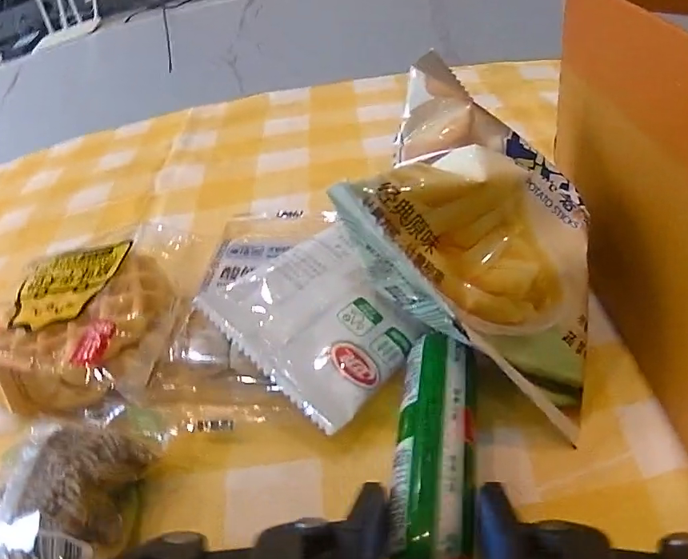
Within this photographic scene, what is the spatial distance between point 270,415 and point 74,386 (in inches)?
2.57

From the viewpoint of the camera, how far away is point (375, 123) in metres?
0.356

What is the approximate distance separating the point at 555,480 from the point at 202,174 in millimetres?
254

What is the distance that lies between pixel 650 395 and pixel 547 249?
0.199 ft

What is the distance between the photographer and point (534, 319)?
0.523ft

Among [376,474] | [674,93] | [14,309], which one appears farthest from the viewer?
[14,309]

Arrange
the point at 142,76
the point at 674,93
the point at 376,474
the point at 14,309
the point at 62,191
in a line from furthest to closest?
the point at 142,76 > the point at 62,191 > the point at 14,309 > the point at 376,474 > the point at 674,93

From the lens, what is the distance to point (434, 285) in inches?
5.79

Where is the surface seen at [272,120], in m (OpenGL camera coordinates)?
(-0.048, 0.104, -0.383)

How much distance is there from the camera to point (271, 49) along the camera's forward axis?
143.6 centimetres

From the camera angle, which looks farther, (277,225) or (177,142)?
(177,142)

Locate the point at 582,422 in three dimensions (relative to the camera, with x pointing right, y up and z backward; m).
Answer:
(0.071, -0.042, -0.167)

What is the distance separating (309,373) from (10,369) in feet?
0.347

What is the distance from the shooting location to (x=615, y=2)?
161 millimetres

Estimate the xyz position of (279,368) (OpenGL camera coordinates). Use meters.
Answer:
(-0.019, -0.025, -0.171)

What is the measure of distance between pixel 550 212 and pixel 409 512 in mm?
94

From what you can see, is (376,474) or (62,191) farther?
(62,191)

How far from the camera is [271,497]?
0.532 feet

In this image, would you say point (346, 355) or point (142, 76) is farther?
point (142, 76)

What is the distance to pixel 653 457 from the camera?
15.3cm

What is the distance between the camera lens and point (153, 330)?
0.197 meters

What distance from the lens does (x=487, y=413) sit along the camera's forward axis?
0.568 feet

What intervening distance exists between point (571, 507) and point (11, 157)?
177.1cm
